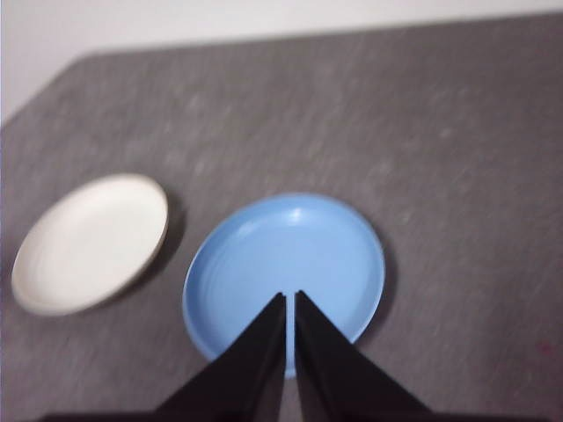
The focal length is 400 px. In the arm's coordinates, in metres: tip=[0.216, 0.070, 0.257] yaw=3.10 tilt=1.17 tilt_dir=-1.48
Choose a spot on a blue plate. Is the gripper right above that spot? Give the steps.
Blue plate: at (283, 265)
Spot straight below the gripper: below the image
Gap right in the image ~ -0.071 m
Gap up in the image ~ 0.184 m
Image right, in the arm's axes = (cos(yaw), sin(yaw)) = (cos(3.10), sin(3.10)) = (-0.999, 0.042)
Image up, in the arm's axes = (-sin(yaw), cos(yaw)) = (-0.042, -0.999)
Move = gap right * image right + gap up * image up = -0.071 * (-0.999, 0.042) + 0.184 * (-0.042, -0.999) = (0.063, -0.187) m
New position = tip + move = (0.216, 0.070) + (0.063, -0.187) = (0.279, -0.117) m
Length of the move = sqrt(0.063**2 + (-0.187)**2) = 0.197 m
Lined up (within 0.02 m)? 0.197 >= 0.02, so no
